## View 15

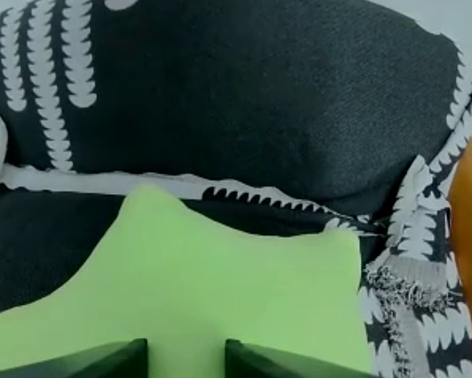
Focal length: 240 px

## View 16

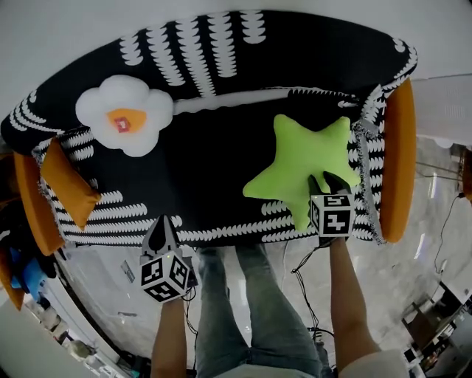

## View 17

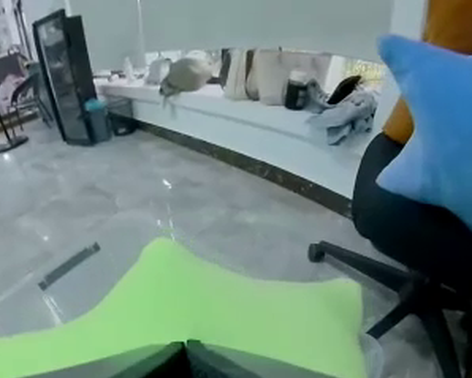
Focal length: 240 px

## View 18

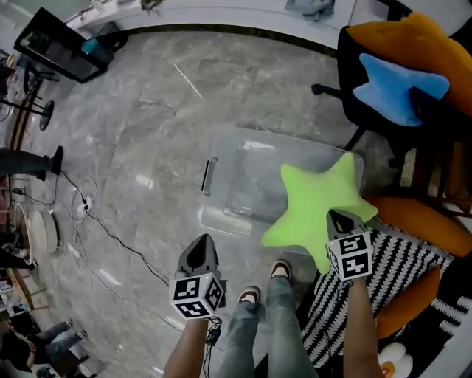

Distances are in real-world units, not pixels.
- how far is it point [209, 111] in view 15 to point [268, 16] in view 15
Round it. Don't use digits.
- Thirteen centimetres
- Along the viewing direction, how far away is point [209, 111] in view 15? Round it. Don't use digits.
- Thirty centimetres
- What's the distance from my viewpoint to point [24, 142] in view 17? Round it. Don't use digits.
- One hundred eighty-five centimetres
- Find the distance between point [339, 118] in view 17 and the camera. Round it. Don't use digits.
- Eighty-four centimetres
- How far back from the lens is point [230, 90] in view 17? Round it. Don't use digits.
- One hundred eighteen centimetres
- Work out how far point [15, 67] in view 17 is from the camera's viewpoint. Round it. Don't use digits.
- Two hundred seventy centimetres
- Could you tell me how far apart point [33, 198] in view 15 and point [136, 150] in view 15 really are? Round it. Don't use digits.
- Twenty centimetres
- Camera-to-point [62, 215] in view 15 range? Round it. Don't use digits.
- Twenty-nine centimetres
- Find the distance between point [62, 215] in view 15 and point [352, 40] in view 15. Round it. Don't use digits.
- Forty-four centimetres
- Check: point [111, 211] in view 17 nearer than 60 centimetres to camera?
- No
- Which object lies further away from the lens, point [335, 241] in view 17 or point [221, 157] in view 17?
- Point [221, 157] in view 17
